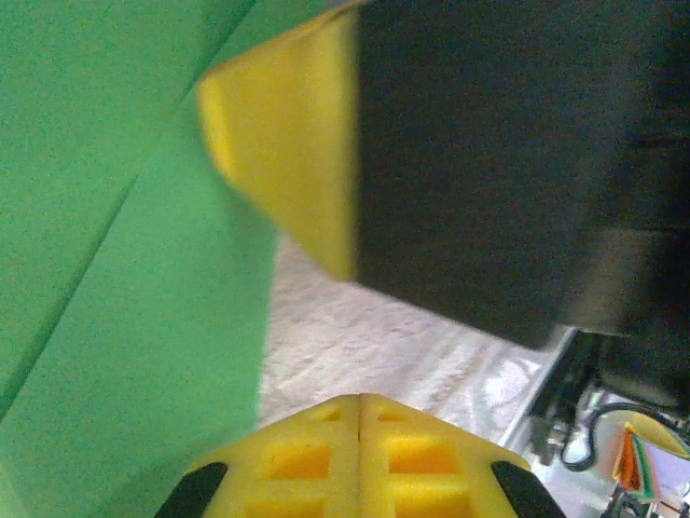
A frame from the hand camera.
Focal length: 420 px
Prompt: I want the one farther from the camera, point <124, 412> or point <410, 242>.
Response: point <124, 412>

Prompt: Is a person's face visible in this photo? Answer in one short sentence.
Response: No, there is no face in view.

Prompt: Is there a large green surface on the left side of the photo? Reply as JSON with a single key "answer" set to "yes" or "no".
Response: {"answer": "yes"}

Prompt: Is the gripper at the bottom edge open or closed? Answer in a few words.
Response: Closed, fingers together

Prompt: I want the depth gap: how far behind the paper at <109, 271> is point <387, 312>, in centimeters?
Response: 6.1

